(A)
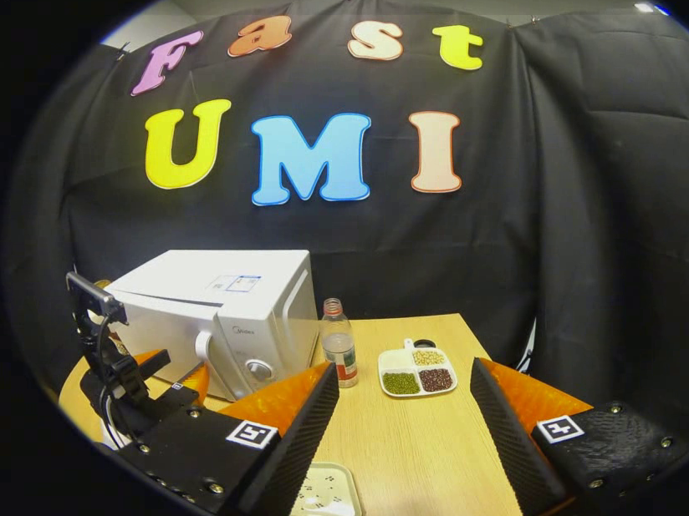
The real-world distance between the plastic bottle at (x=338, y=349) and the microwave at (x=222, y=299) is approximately 21.4 centimeters.
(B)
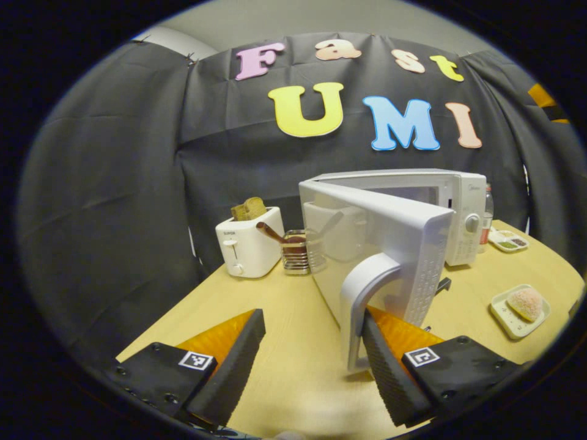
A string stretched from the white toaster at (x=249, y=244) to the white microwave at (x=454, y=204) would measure 52.0 centimeters.
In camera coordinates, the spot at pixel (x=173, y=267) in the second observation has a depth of 74.0 centimeters.
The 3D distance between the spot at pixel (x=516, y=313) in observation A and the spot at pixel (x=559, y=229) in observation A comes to 38.8 centimeters.
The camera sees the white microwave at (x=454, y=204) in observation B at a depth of 33.6 centimeters.
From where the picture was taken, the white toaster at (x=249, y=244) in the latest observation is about 48.9 centimeters away.
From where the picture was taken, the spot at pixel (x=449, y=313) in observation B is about 24.5 centimeters away.
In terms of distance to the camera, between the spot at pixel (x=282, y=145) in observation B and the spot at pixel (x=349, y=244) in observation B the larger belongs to the spot at pixel (x=282, y=145) in observation B.
